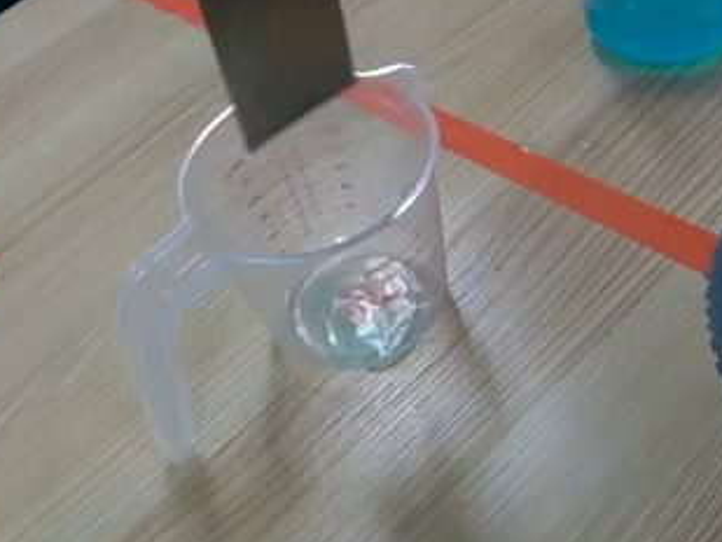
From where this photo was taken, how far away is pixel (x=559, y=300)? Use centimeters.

I'd estimate 37.0 centimeters.

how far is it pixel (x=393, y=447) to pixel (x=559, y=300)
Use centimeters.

Roughly 8.9 centimeters in a straight line.

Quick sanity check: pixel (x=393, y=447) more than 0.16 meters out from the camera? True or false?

true

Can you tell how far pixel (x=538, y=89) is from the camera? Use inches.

Looks like 17.7 inches.

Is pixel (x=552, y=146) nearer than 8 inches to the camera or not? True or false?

false

